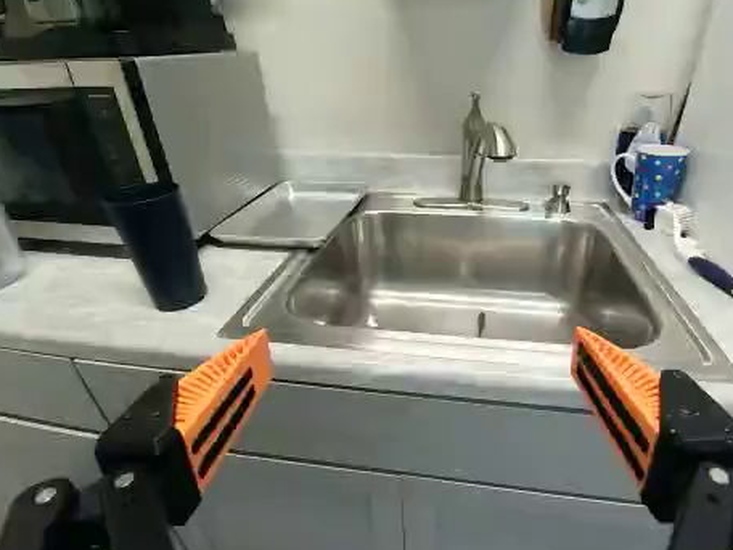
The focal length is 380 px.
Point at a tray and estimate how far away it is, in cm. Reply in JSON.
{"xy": [291, 213], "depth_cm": 83.8}
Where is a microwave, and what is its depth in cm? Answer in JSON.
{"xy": [204, 134], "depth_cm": 67.7}
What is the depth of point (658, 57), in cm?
77.5
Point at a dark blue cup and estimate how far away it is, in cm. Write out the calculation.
Location: (158, 250)
Endpoints: (138, 186), (179, 309)
Size in pixels = √((179 - 138)² + (309 - 186)²) = 130 px
True size ≈ 17.9 cm
Depth = focal length × true size / size in pixels = 380 × 17.9 / 130 = 52.3 cm
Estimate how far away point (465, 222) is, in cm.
84.3
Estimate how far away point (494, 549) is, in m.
0.57
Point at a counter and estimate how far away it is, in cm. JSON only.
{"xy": [50, 312], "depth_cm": 54.3}
